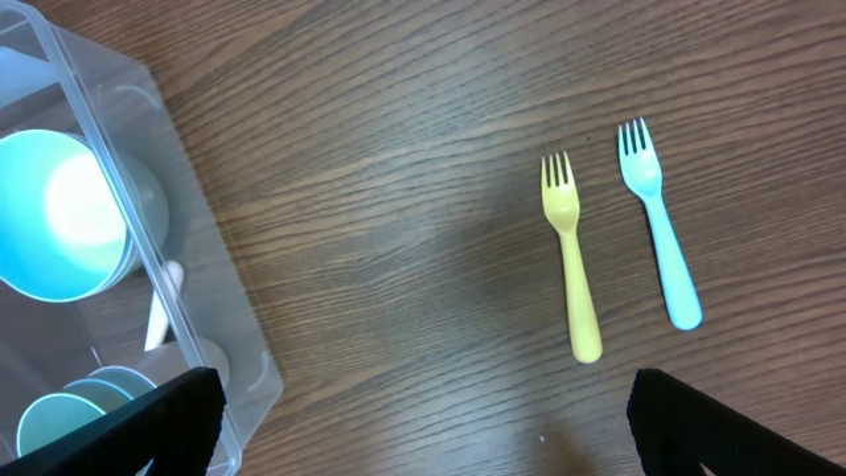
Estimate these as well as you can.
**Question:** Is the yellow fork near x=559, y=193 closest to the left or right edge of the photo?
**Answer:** right

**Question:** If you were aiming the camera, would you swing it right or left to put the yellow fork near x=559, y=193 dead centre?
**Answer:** right

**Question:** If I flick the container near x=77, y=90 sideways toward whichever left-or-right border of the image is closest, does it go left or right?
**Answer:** left

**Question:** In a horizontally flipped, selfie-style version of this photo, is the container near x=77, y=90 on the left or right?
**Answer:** right

